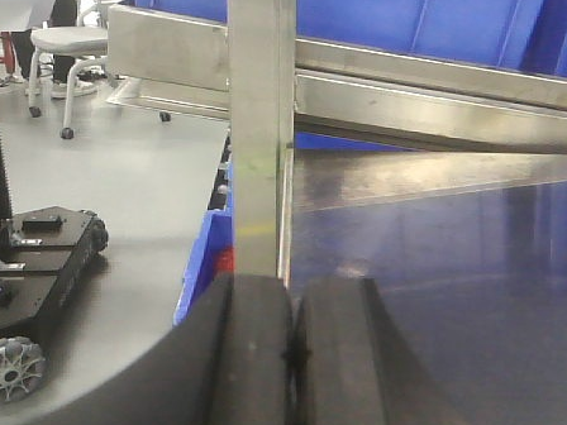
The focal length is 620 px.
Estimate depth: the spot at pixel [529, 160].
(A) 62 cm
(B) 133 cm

(A) 62 cm

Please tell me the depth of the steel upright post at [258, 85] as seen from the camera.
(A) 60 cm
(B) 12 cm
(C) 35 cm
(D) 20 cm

(A) 60 cm

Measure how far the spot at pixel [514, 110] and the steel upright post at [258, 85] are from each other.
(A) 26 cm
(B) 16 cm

(A) 26 cm

